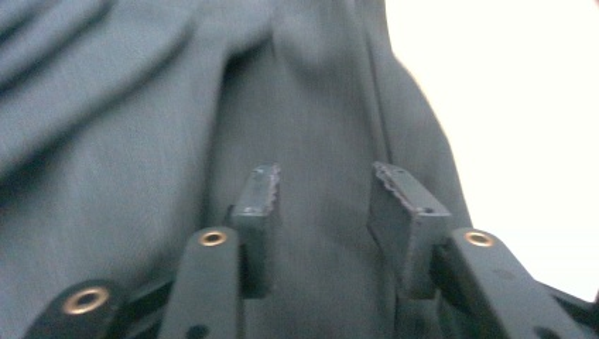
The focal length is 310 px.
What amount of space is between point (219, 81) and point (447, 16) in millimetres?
139

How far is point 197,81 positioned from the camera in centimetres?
17.1

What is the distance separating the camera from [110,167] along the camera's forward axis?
0.456 ft

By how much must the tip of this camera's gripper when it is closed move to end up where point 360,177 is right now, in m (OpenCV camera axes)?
(0.021, -0.003, 0.036)

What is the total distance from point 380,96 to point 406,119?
1.8 cm

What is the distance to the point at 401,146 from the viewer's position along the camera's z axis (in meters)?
0.154

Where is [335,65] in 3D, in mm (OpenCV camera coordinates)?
(21, -58, 173)

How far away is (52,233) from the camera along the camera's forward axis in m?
0.122

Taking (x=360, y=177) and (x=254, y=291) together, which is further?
(x=360, y=177)

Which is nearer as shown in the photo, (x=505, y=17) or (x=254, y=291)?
(x=254, y=291)

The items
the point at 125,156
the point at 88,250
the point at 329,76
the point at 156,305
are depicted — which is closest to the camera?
the point at 156,305

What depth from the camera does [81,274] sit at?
11.0 cm

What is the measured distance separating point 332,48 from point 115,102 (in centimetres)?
12.4

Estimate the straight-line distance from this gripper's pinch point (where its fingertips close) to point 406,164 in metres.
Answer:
0.057

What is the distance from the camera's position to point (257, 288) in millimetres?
75

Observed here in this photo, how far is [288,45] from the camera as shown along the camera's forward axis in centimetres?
18.0

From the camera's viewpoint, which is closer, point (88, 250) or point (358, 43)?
point (88, 250)

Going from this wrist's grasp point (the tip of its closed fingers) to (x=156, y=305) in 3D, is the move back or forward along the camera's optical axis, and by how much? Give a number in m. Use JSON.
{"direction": "back", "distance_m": 0.047}

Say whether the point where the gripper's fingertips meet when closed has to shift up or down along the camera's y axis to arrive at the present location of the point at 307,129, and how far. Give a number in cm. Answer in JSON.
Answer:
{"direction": "up", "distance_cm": 2.8}

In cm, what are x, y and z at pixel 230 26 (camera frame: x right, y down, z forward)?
(-4.1, -8.7, 18.7)

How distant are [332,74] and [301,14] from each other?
1.89 inches

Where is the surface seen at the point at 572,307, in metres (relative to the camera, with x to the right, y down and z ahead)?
(0.056, 0.028, 0.062)

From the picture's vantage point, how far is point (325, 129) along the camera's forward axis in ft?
0.536

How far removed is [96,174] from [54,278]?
0.150ft

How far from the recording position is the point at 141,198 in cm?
13.0

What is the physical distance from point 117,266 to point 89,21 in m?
0.164

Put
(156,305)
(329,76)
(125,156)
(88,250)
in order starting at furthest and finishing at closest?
(329,76) > (125,156) > (88,250) > (156,305)
